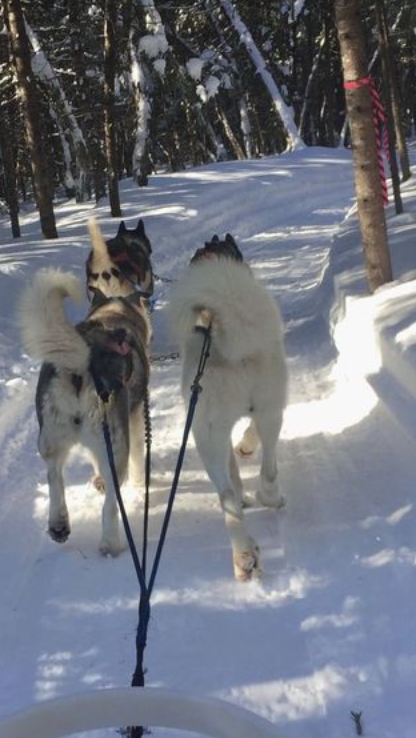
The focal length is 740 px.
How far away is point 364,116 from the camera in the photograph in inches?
294

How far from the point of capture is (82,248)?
44.7 ft

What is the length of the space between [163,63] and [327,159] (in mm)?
8314

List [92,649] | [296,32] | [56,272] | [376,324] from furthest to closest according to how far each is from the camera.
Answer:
[296,32]
[376,324]
[56,272]
[92,649]

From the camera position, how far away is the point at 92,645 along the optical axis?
345 cm

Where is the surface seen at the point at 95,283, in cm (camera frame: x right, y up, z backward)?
(-97, 74, -627)

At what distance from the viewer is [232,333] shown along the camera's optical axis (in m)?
3.93

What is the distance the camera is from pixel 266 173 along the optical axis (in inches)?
899

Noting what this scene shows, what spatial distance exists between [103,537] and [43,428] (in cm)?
73

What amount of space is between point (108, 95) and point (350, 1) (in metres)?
9.96

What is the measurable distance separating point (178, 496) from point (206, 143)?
104ft

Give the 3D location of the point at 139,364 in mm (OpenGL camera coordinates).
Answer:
(-467, 32, -4973)

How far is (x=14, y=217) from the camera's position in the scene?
16234 mm

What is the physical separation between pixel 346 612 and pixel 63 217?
16393 millimetres

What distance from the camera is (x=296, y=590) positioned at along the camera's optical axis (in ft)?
12.2

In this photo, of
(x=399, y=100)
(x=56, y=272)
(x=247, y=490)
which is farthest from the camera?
(x=399, y=100)

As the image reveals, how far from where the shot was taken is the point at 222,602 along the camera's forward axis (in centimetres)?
370

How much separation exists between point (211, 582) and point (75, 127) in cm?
1804

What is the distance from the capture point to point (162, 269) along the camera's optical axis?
584 inches

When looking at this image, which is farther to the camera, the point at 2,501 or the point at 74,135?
the point at 74,135

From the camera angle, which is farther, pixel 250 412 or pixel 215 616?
pixel 250 412

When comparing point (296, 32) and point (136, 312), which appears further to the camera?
point (296, 32)

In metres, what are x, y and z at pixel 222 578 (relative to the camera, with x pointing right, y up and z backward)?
(0.07, -1.12, -3.93)
